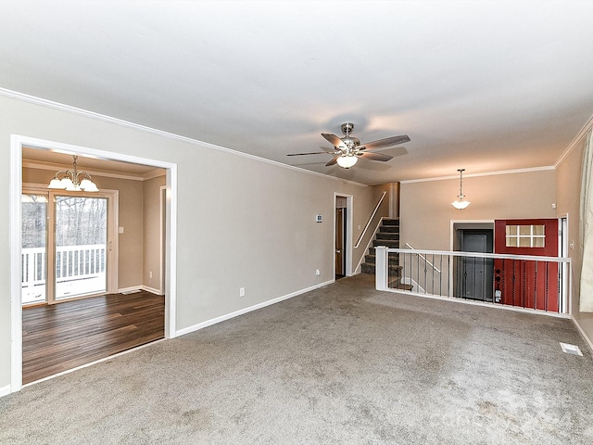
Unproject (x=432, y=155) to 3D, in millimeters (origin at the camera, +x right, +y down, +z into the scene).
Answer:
(2138, -1058, 4465)

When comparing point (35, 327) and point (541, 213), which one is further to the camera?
point (541, 213)

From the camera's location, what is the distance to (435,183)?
6.75m

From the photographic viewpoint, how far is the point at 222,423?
81.4 inches

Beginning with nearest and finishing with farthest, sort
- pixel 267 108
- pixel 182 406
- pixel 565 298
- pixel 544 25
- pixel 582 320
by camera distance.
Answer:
pixel 544 25 → pixel 182 406 → pixel 267 108 → pixel 582 320 → pixel 565 298

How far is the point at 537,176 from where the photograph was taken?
5.53 meters

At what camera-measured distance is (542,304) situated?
17.5ft

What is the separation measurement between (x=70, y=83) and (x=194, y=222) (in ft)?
6.40

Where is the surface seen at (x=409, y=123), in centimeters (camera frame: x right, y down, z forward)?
(122, -107, 307)

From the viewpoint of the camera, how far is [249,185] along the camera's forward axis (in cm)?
460

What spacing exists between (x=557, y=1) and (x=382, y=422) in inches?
106

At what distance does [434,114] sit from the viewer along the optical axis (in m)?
2.80

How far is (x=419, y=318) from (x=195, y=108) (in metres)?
4.04

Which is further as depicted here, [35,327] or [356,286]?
[356,286]

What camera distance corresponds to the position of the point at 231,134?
11.6ft

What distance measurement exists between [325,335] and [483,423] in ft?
6.10

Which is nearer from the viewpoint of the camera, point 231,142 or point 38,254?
point 231,142

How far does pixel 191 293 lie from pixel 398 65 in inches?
136

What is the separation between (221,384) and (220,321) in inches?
64.2

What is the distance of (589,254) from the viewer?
2.80m

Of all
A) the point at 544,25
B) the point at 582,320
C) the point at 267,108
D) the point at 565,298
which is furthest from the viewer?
the point at 565,298

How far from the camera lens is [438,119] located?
9.59 ft

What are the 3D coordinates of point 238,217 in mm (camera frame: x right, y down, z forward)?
(-902, -79, 4414)
